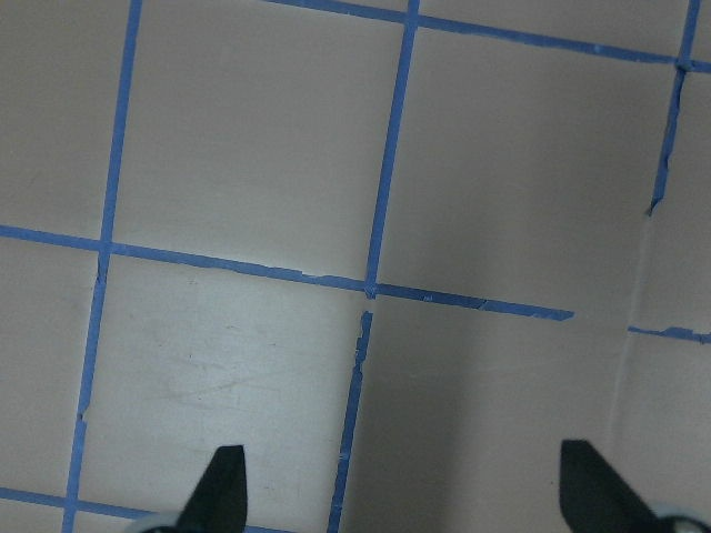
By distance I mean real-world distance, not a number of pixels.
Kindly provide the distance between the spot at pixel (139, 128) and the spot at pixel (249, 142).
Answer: I'd say 9.8 centimetres.
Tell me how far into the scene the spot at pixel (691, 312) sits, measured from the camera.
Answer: I'd estimate 47.0 centimetres.
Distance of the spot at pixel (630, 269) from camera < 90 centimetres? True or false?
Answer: true
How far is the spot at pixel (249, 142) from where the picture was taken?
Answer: Maybe 45.8 centimetres.
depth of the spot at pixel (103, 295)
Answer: That's 46.3 centimetres.
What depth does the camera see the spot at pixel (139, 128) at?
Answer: Estimated at 45.6 centimetres.
